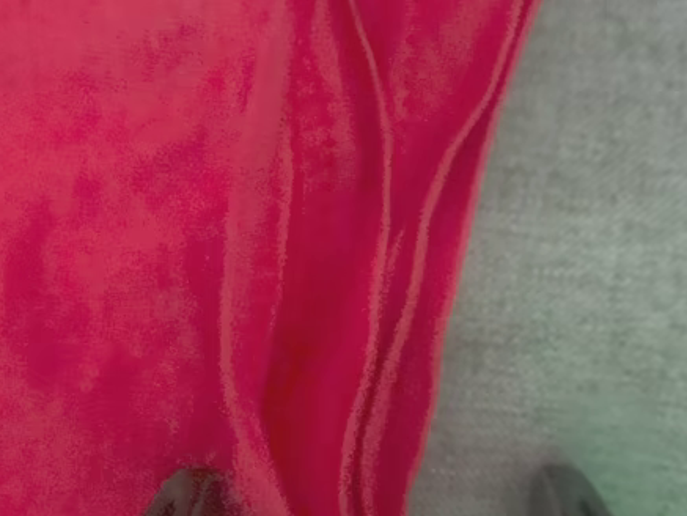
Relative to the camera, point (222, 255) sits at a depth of 9.8 cm.
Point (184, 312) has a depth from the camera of 9.9 cm.
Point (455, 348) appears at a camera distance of 10.0 cm.
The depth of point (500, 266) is 10.1 cm.
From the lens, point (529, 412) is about 9.8 cm away.
